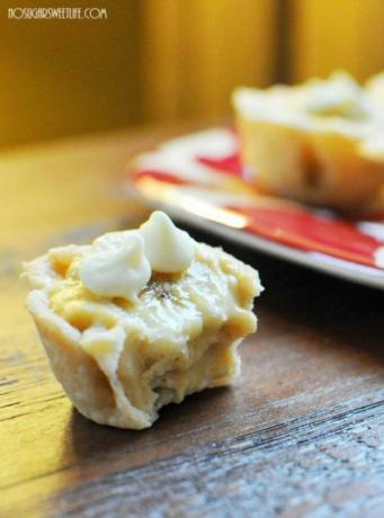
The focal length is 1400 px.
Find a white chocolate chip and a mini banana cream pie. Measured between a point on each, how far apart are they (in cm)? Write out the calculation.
White chocolate chip: pixel (117, 269), depth ≈ 25.8 cm
Mini banana cream pie: pixel (141, 320), depth ≈ 25.9 cm
Offset in the image plane ≈ 1.0 cm
Depth offset = 25.9 - 25.8 = 0.1 cm
Total distance = sqrt(offset in the image plane^2 + depth offset^2) = sqrt(1.0^2 + 0.1^2) = 1.0 cm
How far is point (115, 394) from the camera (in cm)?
25.6
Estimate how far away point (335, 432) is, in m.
0.259
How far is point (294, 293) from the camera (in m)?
0.330
